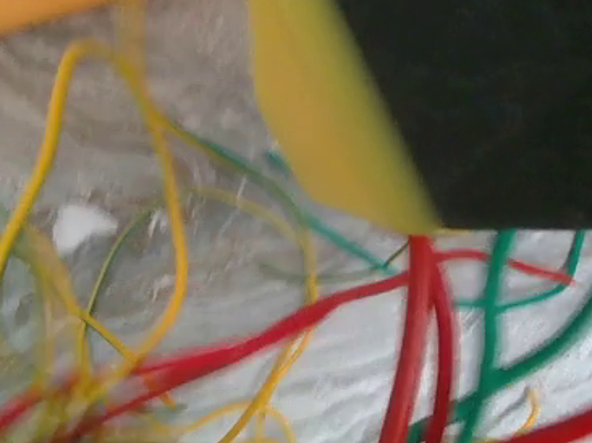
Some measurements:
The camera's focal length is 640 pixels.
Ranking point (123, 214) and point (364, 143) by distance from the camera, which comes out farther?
point (123, 214)
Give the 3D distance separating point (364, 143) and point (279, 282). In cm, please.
17.5
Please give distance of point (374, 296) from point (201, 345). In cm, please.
6.3
